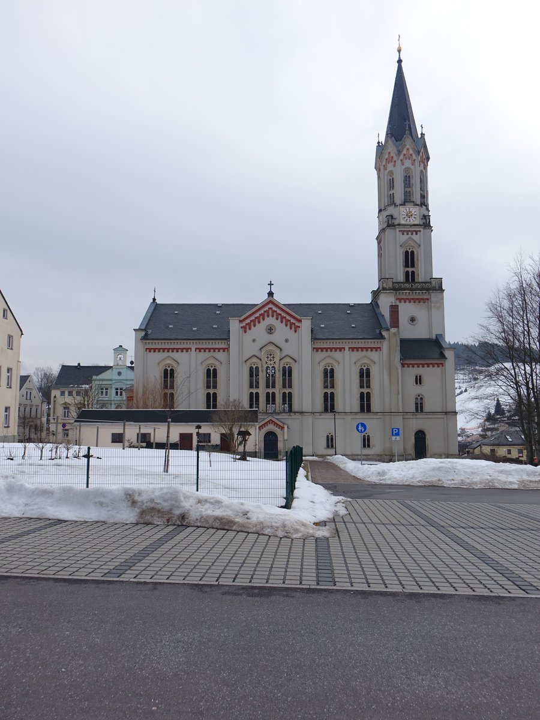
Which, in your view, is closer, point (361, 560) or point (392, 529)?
point (361, 560)

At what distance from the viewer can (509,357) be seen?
34.3 metres

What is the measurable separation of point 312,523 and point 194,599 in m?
4.92

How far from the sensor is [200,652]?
491cm

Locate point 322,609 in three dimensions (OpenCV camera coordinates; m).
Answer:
(0.62, 2.97, 6.18)

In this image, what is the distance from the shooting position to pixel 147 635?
5.31 metres

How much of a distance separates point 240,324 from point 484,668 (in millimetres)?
49316

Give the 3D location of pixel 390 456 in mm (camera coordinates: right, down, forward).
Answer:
(11875, 9518, 50969)

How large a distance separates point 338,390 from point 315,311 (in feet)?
35.7

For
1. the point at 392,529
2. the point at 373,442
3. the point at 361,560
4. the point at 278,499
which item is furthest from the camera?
the point at 373,442

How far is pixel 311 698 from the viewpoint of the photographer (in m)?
4.13

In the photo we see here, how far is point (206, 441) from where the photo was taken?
44.6 meters

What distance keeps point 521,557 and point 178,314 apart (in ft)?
171

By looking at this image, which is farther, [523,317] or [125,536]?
[523,317]

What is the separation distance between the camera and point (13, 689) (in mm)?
4176

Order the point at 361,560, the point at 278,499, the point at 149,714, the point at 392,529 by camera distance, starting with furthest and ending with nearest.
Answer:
1. the point at 278,499
2. the point at 392,529
3. the point at 361,560
4. the point at 149,714

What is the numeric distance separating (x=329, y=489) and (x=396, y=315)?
123ft

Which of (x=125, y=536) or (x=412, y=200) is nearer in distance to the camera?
(x=125, y=536)

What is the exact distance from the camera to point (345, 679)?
4.42 metres

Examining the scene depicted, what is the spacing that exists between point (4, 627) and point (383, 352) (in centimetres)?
4976

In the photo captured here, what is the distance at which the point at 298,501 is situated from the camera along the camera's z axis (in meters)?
13.6

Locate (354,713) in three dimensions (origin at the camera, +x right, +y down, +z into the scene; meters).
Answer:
(0.64, 2.67, 3.92)

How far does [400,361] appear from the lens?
5284 centimetres
